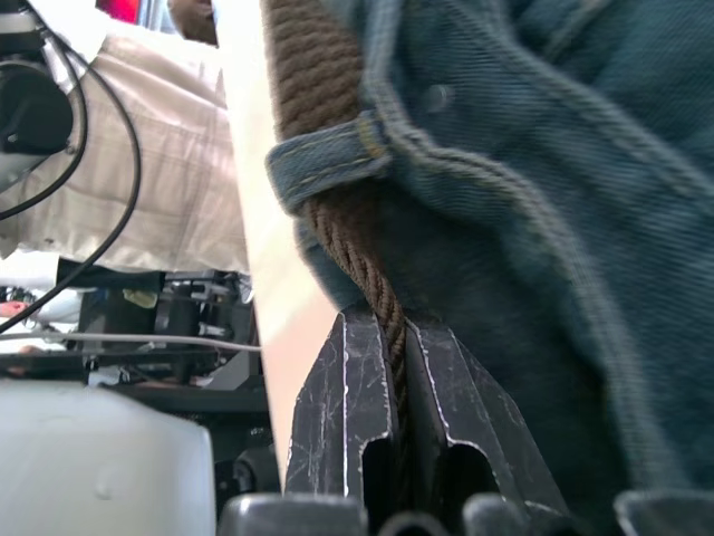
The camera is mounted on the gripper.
Work out whether pixel column 281, row 83 or pixel column 625, row 135 is the more distant one.
=> pixel column 281, row 83
Work out whether pixel column 148, row 496 or pixel column 457, row 98 is the more distant one.
=> pixel column 148, row 496
Work out whether pixel column 529, row 137 or pixel column 421, row 30 is the more distant one.
=> pixel column 421, row 30
How far from the camera would you say pixel column 396, row 168 is? [m]
=> 0.096 m
Measure the straight-line distance from pixel column 529, row 137 to pixel column 457, row 98. [m]
=> 0.021 m
What distance is there between pixel column 421, row 30 and pixel column 148, row 496? [m]
=> 0.246 m
